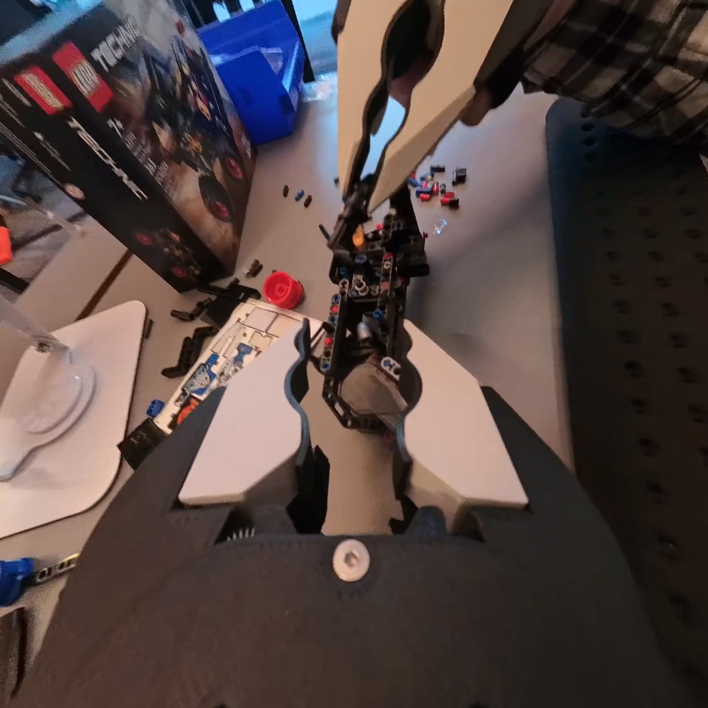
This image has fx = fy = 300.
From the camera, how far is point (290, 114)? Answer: ~16.9in
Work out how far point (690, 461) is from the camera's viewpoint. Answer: ~5.6in
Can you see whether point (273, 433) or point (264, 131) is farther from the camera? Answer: Point (264, 131)
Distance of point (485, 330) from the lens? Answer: ~8.8in
